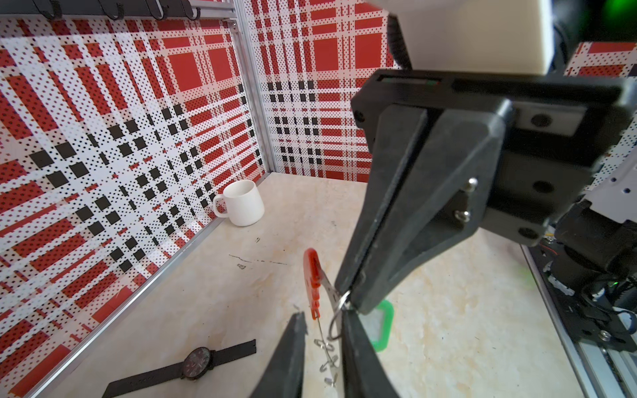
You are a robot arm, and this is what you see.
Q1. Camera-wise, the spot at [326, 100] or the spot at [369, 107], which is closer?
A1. spot at [369, 107]

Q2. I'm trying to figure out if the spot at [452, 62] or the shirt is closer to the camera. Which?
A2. Not visible.

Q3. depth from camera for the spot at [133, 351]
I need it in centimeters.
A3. 37.0

